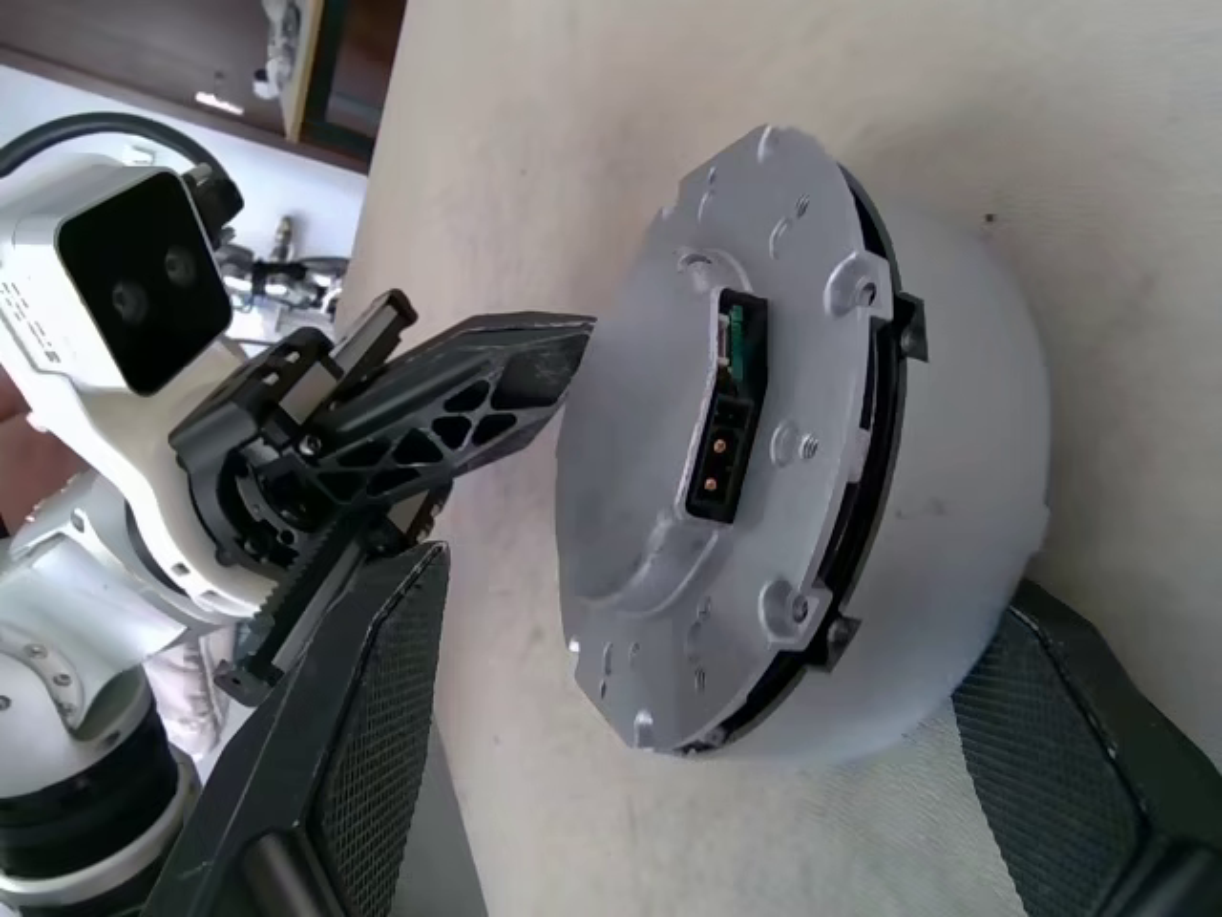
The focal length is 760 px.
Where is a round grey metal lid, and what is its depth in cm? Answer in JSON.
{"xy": [680, 606], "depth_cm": 9.0}
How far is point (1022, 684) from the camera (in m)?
0.08
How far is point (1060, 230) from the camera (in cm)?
10.5
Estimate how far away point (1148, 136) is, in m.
0.10
